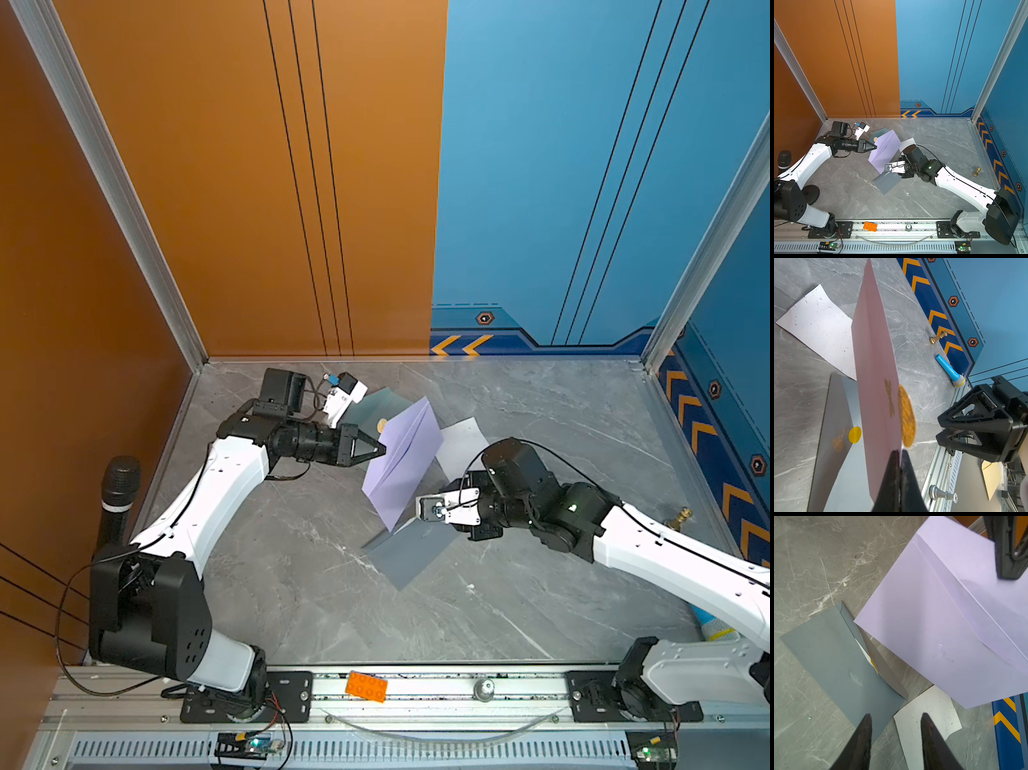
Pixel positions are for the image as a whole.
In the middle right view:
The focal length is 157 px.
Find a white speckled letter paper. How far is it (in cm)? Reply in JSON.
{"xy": [820, 329], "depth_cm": 31.5}
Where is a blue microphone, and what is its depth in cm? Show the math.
Location: (949, 370)
Endpoints: (936, 360), (963, 385)
Span in pixels = √((963 - 936)² + (385 - 360)²) = 37 px
Real span ≈ 15.3 cm
Depth = focal length · real span / span in pixels = 157 · 15.3 / 37 = 64.9 cm
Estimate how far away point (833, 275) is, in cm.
38.3
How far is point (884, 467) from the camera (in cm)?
11.1
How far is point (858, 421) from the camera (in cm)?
31.3
